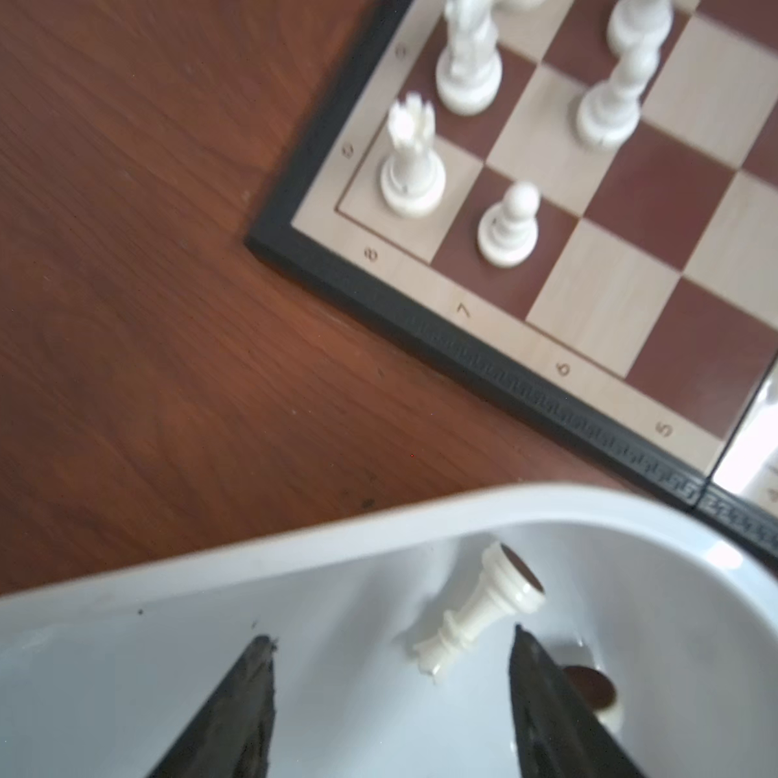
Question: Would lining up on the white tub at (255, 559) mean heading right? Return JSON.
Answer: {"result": false}

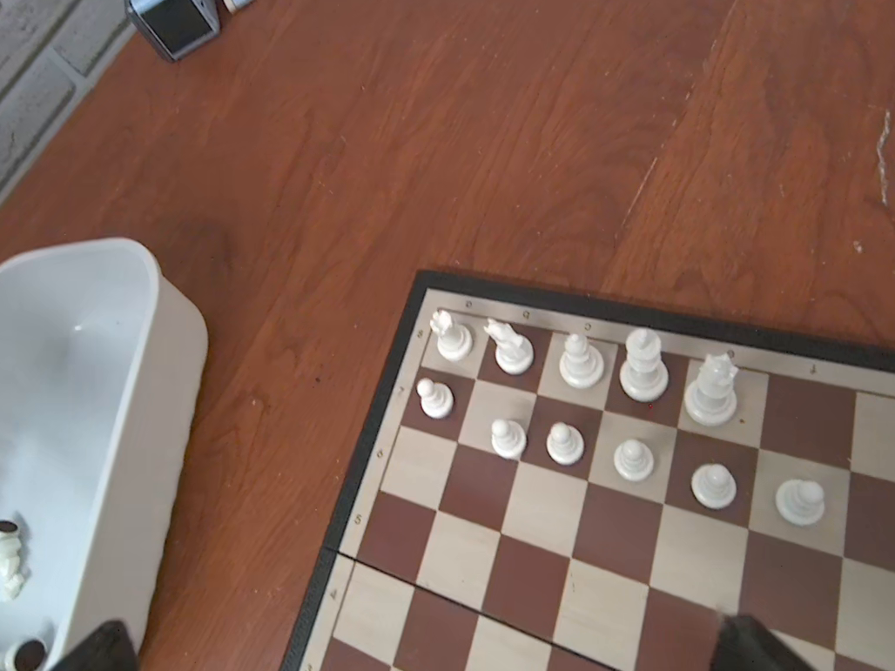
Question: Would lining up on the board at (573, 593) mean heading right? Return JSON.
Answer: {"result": true}

